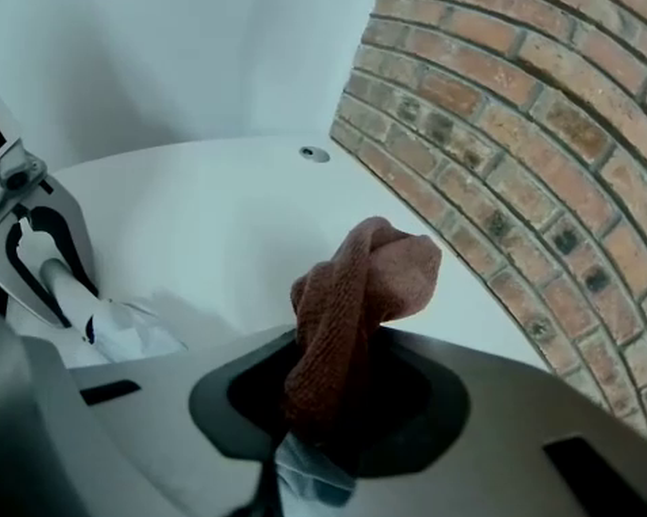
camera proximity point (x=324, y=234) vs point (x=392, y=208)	point (x=324, y=234)
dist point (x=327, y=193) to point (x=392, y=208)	5 in
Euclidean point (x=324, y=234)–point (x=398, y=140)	10 in
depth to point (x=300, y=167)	14 in
